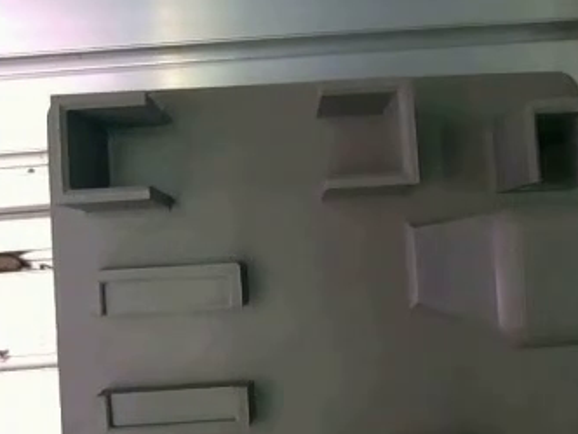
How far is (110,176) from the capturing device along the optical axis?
277 millimetres

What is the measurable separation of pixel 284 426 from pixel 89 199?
11.6cm

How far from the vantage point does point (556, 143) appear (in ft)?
0.873

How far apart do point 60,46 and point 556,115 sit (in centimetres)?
19.7

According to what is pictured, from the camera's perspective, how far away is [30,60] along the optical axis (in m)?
0.287

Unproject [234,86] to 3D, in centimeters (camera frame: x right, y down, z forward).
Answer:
(-2.2, -5.2, 27.9)

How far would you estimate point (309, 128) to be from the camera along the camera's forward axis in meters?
0.277

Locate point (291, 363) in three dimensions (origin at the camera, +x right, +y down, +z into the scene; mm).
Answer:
(1, 58, 274)

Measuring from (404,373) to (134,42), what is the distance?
0.174 meters

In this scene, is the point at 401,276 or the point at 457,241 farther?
the point at 401,276

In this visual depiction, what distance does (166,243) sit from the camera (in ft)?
0.903

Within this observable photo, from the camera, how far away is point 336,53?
0.941ft

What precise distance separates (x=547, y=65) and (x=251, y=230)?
14.2cm

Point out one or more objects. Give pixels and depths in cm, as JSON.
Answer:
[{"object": "grey fixture", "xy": [312, 319], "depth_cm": 27.4}]

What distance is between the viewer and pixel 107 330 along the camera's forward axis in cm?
27.3

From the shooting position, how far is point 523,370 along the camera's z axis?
10.87 inches

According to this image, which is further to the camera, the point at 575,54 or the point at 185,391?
the point at 575,54

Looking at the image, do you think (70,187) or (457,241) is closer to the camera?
(457,241)
